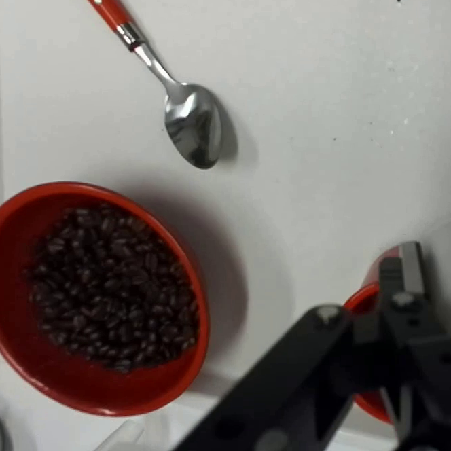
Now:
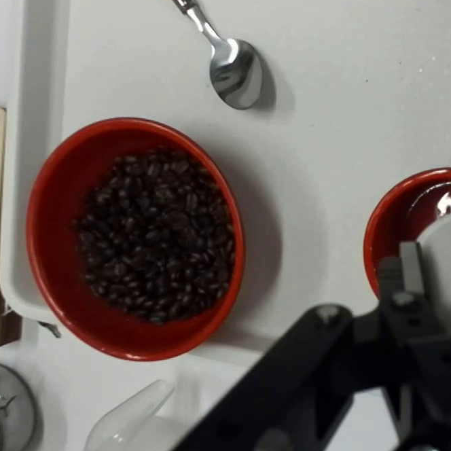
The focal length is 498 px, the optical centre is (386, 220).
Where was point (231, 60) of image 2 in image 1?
[186, 112]
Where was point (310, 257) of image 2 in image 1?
[276, 308]
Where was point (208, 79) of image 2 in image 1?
[163, 124]
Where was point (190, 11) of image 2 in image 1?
[139, 49]
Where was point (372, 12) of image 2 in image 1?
[341, 67]
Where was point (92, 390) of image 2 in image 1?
[59, 416]
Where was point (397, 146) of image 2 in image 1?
[365, 208]
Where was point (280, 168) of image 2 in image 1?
[244, 220]
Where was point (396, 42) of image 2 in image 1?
[366, 101]
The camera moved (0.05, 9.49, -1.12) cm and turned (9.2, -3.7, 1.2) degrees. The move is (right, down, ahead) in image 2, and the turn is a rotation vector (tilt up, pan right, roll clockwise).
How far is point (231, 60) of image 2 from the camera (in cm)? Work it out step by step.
Match in image 1: (186, 112)
Lens distortion: small
With the camera's turn undone = (186, 112) rotated by (-9.2, 3.7, -1.2) degrees = (225, 199)
Parallax in y = 199 − 60 = 139 px
Pixels from centre = 199 − 220 = -21 px
Depth = (focal length × move down − pixels from centre × move ahead) / parallax = (498 × 9.49 − (-21) × (-1.12)) / 139 = (4726.02 − 23.52) / 139 = 4702.5 / 139 = 33.8 cm
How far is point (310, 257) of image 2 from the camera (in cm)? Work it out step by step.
Match in image 1: (276, 308)
Lens distortion: small
With the camera's turn undone = (276, 308) rotated by (-9.2, 3.7, -1.2) degrees = (308, 394)
Parallax in y = 394 − 257 = 137 px
Pixels from centre = 394 − 220 = 174 px
Depth = (focal length × move down − pixels from centre × move ahead) / parallax = (498 × 9.49 − 174 × (-1.12)) / 137 = (4726.02 − (-194.88)) / 137 = 4920.9 / 137 = 35.9 cm
